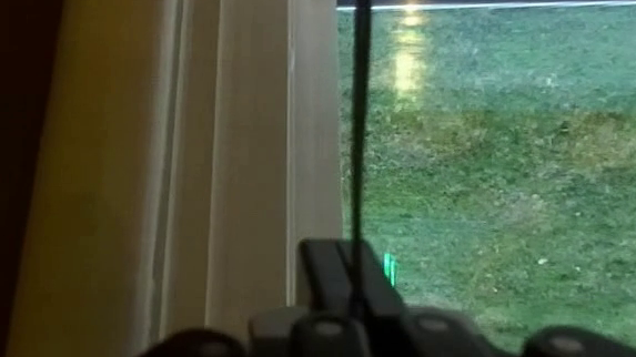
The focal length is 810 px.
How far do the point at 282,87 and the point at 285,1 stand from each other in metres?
0.049

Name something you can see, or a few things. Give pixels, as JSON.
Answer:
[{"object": "blind pull cord", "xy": [361, 27]}]

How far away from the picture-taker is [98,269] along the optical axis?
243 millimetres

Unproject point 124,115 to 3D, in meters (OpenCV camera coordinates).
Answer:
(-0.066, -0.021, 0.272)

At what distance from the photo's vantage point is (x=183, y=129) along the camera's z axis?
0.989 feet

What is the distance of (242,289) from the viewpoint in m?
0.318

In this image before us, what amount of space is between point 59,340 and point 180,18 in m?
0.135

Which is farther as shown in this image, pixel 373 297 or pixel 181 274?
pixel 181 274

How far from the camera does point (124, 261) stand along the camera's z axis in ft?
0.813

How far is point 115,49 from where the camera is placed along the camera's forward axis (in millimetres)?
283

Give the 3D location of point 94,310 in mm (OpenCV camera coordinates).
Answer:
(-67, 40, 237)

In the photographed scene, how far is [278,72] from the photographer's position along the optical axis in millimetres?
367

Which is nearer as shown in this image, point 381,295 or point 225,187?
point 381,295

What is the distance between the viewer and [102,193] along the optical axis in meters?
0.256

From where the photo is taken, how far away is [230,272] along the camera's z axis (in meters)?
0.318

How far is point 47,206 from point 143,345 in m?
0.055

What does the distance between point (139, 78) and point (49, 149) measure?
4.1 centimetres
